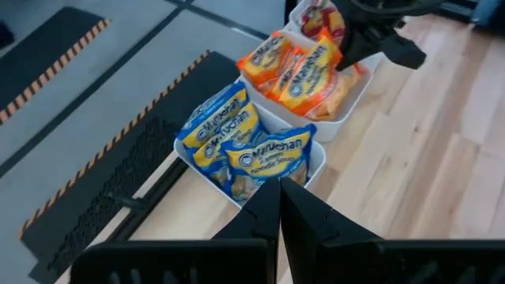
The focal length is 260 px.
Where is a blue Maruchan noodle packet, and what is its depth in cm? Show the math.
Pixel: (223, 105)
Opposite edges: (204, 103), (222, 123)
Size in the image = sqrt((222 - 204)^2 + (123 - 103)^2) = 27 px
Real size ≈ 4.0 cm
Depth = focal length * real size / size in the image = 260 * 4.0 / 27 = 38.5 cm
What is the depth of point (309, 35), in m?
0.497
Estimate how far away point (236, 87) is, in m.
0.403
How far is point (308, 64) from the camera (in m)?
0.413
